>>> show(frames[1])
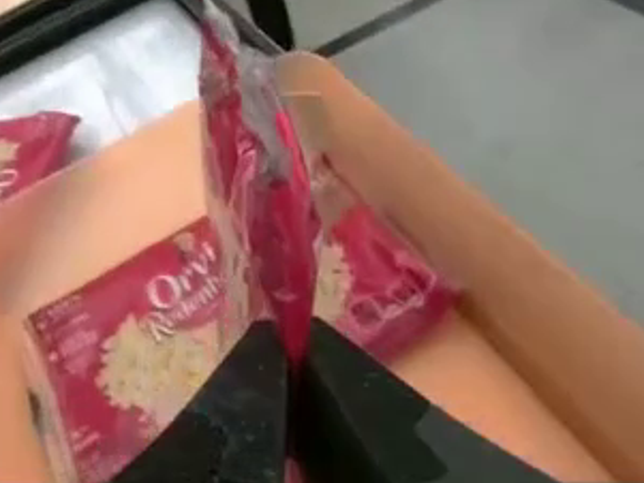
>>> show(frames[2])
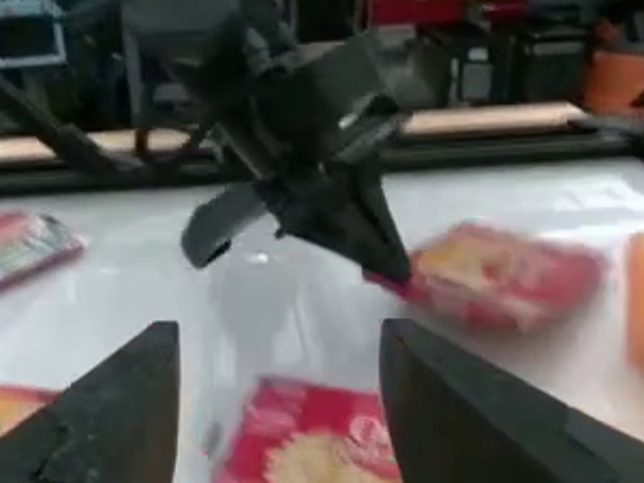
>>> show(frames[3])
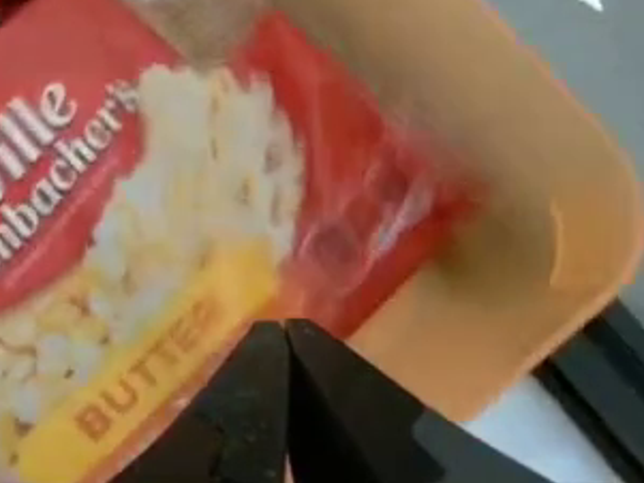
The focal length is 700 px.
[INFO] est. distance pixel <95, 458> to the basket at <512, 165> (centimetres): 10.0
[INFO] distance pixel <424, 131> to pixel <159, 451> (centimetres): 10.5
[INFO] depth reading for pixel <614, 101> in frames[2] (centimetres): 302.8
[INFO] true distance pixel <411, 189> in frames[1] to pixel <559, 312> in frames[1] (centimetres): 6.9
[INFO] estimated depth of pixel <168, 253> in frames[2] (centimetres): 50.6
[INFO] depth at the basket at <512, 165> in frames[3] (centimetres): 13.7
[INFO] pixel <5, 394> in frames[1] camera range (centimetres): 24.7
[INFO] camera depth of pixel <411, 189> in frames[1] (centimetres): 25.7
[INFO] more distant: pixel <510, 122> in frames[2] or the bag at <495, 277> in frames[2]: pixel <510, 122> in frames[2]
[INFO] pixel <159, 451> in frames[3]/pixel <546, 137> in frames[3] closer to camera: pixel <159, 451> in frames[3]
